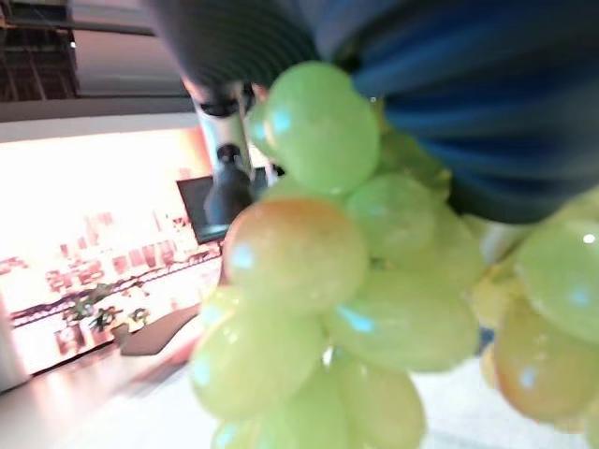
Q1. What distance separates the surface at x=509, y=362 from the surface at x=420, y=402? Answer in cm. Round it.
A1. About 2 centimeters.

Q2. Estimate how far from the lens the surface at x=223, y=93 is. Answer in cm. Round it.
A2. About 8 centimeters.

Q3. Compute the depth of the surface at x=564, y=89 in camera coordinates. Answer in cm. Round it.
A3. About 4 centimeters.

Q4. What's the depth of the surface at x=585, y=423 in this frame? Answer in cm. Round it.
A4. About 6 centimeters.

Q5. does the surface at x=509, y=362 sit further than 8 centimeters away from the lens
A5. No.

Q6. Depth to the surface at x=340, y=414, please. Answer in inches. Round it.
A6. About 2 inches.

